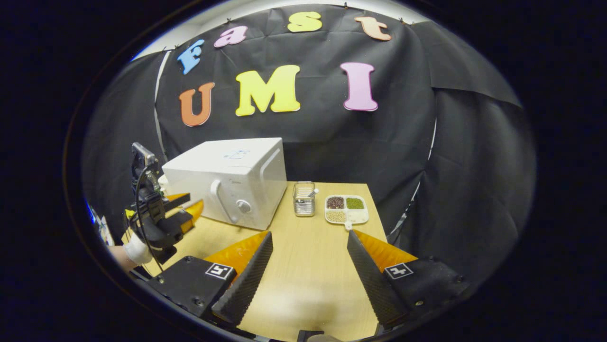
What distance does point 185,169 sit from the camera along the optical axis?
358mm

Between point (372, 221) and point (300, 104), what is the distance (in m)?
0.66

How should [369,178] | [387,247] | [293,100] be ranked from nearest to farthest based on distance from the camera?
[387,247] → [293,100] → [369,178]

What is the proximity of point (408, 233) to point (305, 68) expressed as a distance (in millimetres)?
1372

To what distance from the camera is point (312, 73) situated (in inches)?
23.41

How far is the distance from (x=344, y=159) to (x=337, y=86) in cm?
42.8

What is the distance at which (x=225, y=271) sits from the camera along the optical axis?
0.210ft

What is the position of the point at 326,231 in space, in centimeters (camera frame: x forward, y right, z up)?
(45.9, 6.6, -20.4)

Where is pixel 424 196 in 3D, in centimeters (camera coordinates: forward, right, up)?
(73.9, 74.0, -15.2)

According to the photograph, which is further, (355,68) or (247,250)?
(355,68)

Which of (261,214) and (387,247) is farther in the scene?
(261,214)

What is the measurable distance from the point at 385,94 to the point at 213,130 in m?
0.99

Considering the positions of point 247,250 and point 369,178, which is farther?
point 369,178

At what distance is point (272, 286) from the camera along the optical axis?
0.911 feet

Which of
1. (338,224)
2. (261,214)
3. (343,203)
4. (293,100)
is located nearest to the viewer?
(261,214)

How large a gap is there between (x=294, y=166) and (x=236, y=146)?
37.2cm

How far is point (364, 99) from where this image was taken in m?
0.61

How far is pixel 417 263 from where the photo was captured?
62 millimetres

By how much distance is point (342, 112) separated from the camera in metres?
0.67

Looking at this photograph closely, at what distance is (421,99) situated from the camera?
538 mm

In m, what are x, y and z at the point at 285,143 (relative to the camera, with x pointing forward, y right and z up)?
(0.779, -0.109, 0.185)

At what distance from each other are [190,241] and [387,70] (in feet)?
3.91

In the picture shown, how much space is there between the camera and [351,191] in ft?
2.17
